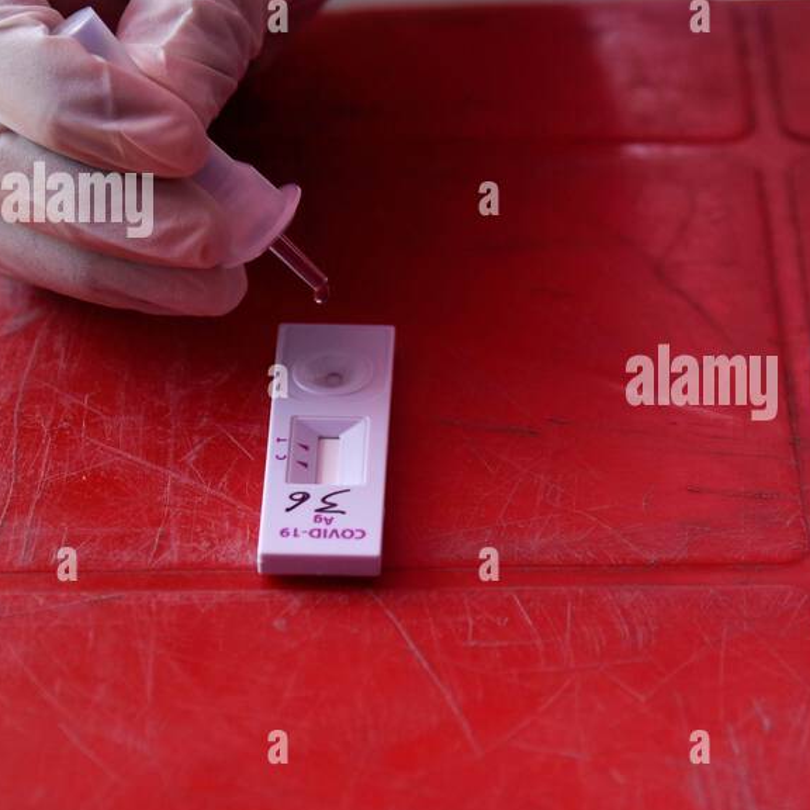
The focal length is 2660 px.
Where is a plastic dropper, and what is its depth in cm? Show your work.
Position in the image: (220, 170)
Endpoints: (73, 13), (325, 298)
Apparent size = √((325 − 73)² + (298 − 13)²) = 380 px
Real size ≈ 6.3 cm
Depth = focal length × real size ÷ apparent size = 2660 × 6.3 ÷ 380 = 44.1 cm
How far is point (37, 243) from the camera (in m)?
0.45
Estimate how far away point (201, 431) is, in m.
0.44
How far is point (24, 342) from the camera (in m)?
0.45
